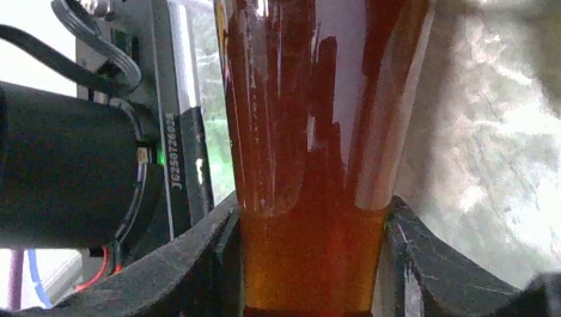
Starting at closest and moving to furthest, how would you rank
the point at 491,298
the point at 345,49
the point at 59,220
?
the point at 491,298 < the point at 345,49 < the point at 59,220

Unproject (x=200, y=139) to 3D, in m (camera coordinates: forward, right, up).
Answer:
(0.226, -0.033, 0.008)

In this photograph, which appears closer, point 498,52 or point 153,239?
point 498,52

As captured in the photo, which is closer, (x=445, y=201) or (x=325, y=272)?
(x=325, y=272)

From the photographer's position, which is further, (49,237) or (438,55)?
(49,237)

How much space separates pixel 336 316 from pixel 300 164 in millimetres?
35

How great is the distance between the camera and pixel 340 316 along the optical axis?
0.116 m

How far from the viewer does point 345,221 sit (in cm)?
11.3

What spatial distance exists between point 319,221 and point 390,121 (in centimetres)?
2.7

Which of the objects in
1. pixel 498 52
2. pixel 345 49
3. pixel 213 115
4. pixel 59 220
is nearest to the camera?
pixel 345 49

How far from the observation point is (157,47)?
244 mm

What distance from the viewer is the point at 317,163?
0.110 metres

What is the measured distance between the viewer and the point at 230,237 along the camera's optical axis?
0.388 feet

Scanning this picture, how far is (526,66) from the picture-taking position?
130 millimetres

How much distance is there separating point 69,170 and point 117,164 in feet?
0.060

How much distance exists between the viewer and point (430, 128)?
0.485 feet

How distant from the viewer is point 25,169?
0.190 metres

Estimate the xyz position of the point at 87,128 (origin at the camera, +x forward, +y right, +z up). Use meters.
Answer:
(0.209, -0.073, 0.012)

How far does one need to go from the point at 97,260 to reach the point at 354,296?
152mm

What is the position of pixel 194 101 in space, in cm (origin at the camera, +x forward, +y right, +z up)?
(23.2, -3.7, 2.5)

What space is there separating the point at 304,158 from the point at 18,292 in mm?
257

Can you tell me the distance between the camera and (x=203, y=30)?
234 mm

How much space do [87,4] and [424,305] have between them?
0.850 feet
